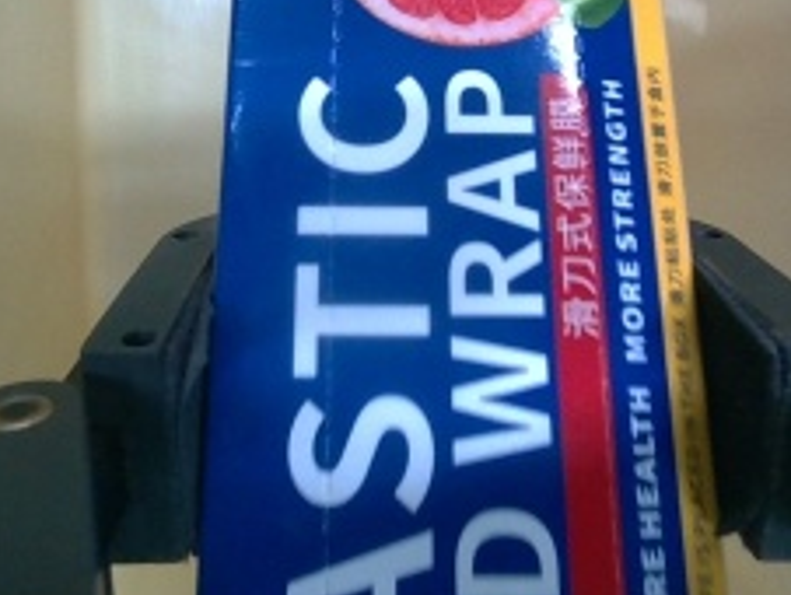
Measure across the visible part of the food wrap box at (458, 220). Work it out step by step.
Actual size ≈ 5.0 cm
Edges: (222, 220), (687, 220)
Size in pixels = 687 − 222 = 465 px
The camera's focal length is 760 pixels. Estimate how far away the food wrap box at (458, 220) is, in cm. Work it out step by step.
Distance = focal length × actual size / size in pixels = 760 × 5.0 / 465 = 8.2 cm
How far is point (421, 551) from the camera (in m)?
0.07
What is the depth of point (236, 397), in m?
0.08
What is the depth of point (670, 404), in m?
0.08
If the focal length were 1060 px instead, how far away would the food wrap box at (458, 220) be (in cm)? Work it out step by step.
Distance = focal length × actual size / size in pixels = 1060 × 5.0 / 465 = 11.4 cm
